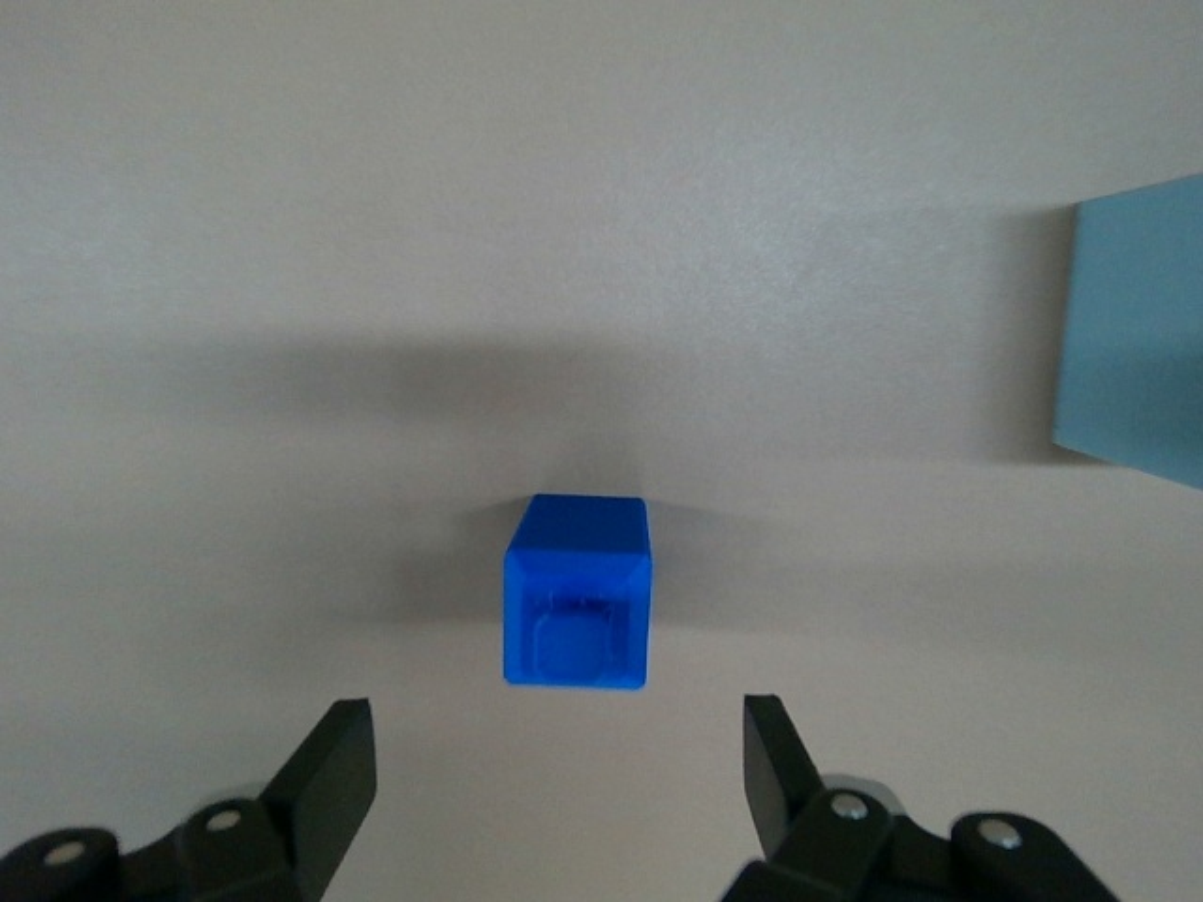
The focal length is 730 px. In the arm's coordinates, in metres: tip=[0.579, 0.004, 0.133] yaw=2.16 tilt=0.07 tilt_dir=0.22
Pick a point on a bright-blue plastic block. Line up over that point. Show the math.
Bright-blue plastic block: pixel (578, 559)
Where the gripper would land: (585, 577)
Offset right in the image ≈ -0.002 m
Offset up in the image ≈ 0.004 m
Image right, in the arm's axes = (cos(yaw), sin(yaw)) = (cos(2.16), sin(2.16)) = (-0.556, 0.831)
Image up, in the arm's axes = (-sin(yaw), cos(yaw)) = (-0.831, -0.556)
Move = offset right × image right + offset up × image up = -0.002 × (-0.556, 0.831) + 0.004 × (-0.831, -0.556) = (-0.002, -0.004) m
New position = tip + move = (0.579, 0.004) + (-0.002, -0.004) = (0.577, 0.000) m
Length of the move = √((-0.002)² + (-0.004)²) = 0.004 m
Lined up before the move (within 0.02 m)? 0.004 < 0.02, so yes
